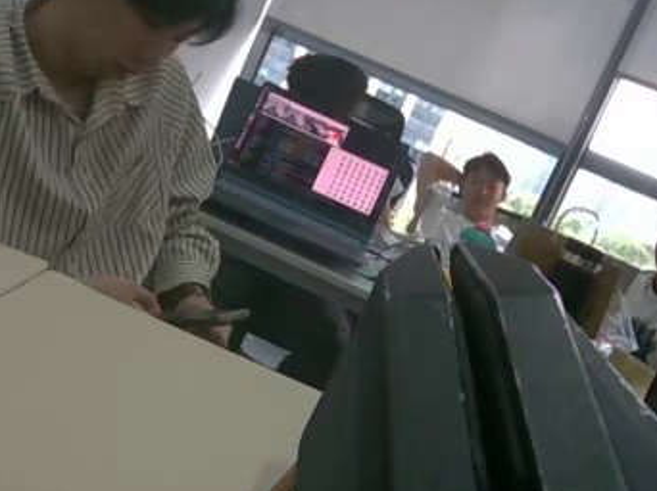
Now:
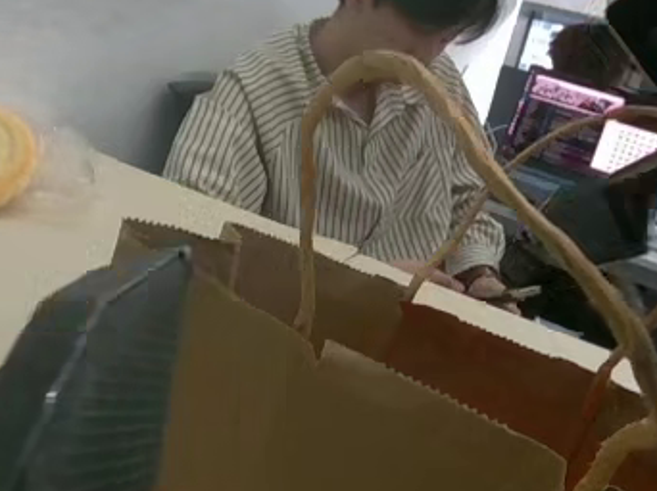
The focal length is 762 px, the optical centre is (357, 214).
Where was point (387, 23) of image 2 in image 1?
[115, 11]
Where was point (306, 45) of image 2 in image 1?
[19, 23]
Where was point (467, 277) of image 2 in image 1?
[173, 296]
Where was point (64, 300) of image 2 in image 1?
on the gripper
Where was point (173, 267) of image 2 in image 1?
on the gripper
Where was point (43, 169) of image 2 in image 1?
out of view
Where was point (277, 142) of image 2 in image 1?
out of view
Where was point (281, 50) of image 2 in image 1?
out of view
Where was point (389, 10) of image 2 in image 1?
out of view
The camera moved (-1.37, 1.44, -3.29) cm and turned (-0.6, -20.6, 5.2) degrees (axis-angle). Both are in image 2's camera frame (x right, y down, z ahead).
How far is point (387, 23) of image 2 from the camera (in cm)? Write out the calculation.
Match in image 1: (115, 11)
Lens distortion: small
Without the rotation = (115, 11) rotated by (0.6, 20.6, -5.2) degrees = (379, 22)
Parallax in x = 379 - 387 = -8 px, too small to triangulate
Estimated depth ≈ 97.5 cm
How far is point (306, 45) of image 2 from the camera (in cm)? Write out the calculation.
Match in image 1: (19, 23)
Lens distortion: small
Without the rotation = (19, 23) rotated by (0.6, 20.6, -5.2) degrees = (298, 49)
Parallax in x = 298 - 306 = -8 px, too small to triangulate
Estimated depth ≈ 105.5 cm
